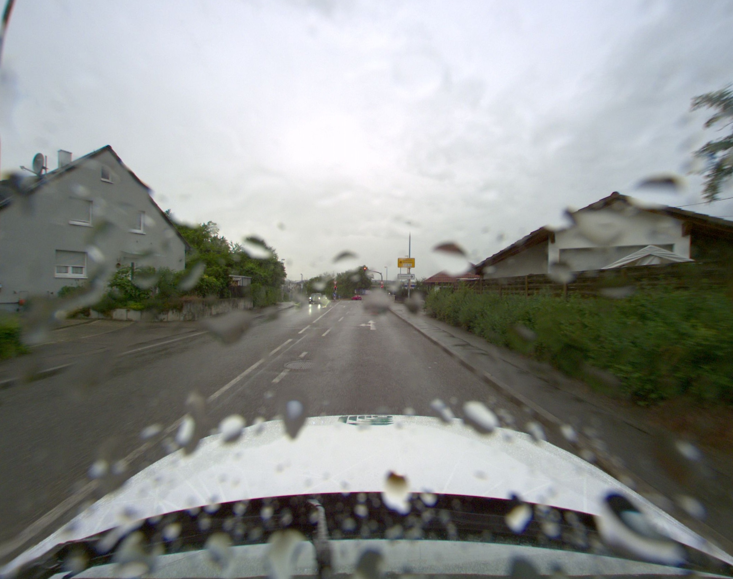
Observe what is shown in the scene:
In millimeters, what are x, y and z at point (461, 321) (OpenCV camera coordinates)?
(3376, 1114, 12058)

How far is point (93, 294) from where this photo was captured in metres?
13.9

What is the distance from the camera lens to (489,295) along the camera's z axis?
10967mm

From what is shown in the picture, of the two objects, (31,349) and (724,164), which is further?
(31,349)

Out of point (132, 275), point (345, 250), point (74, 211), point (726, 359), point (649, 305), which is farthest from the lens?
point (345, 250)

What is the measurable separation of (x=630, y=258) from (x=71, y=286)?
73.2 ft

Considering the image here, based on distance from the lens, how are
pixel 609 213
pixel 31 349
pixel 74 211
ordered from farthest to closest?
1. pixel 74 211
2. pixel 609 213
3. pixel 31 349

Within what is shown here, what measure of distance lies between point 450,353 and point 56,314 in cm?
1557

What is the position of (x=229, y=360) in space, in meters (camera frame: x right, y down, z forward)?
(-3.02, 1.54, 7.34)

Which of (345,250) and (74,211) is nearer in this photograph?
(74,211)

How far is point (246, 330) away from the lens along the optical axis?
13.2 metres

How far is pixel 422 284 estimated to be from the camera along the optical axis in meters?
47.6

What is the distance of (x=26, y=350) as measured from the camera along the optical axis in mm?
7433

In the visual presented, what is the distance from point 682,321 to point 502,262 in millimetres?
11820

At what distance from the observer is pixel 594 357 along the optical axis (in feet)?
16.3

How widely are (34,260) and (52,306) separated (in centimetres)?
369

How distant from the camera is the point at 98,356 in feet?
24.9

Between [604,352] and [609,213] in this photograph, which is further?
[609,213]

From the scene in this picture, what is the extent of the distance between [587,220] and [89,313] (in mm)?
19871

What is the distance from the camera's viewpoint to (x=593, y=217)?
1251 cm

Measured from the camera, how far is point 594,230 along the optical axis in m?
12.5

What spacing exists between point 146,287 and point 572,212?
17.7 m

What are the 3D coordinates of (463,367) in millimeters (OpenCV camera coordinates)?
(1856, 1494, 6518)
